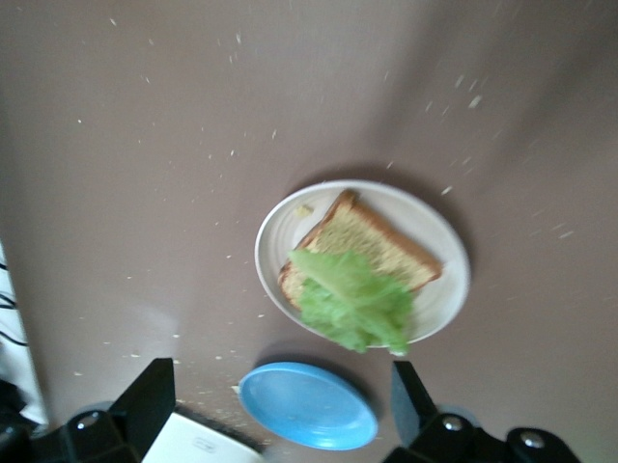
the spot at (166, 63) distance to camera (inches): 12.2
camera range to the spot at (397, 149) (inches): 11.7
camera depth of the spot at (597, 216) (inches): 11.2
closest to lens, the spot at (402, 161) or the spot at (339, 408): spot at (402, 161)
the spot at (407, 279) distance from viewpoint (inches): 13.5
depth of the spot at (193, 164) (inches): 14.2
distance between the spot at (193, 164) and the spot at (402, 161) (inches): 7.7
